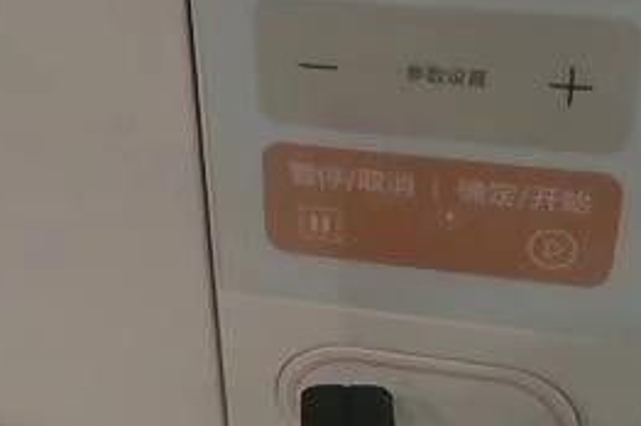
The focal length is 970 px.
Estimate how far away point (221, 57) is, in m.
0.15
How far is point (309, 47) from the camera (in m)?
0.15
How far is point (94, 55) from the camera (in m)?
0.16
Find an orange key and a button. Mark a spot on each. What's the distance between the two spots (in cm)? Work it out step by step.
Orange key: at (444, 216), depth ≈ 15.8 cm
Button: at (495, 412), depth ≈ 17.7 cm
Difference in the image plane ≈ 4.1 cm
Depth difference = 17.7 - 15.8 = 1.9 cm
Straight-line distance = √(difference in the image plane² + depth difference²) = √(4.1² + 1.9²) = 4.5 cm
